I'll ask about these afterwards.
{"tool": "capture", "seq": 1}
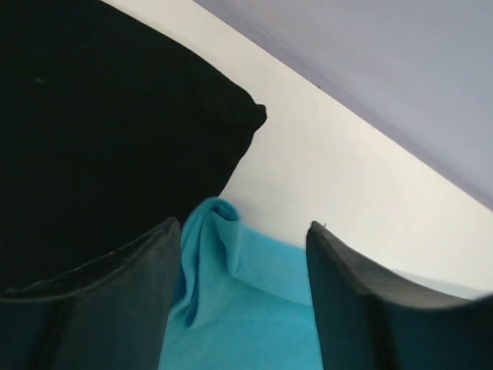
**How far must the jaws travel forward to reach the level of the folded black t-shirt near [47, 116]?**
4.8 cm

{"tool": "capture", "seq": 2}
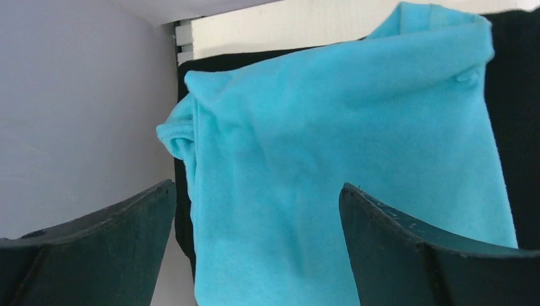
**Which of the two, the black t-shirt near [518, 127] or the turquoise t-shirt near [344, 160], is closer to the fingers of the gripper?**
The turquoise t-shirt

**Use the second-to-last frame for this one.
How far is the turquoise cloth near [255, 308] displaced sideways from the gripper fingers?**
0.5 cm right

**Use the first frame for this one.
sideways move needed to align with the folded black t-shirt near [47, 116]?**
9.8 cm left

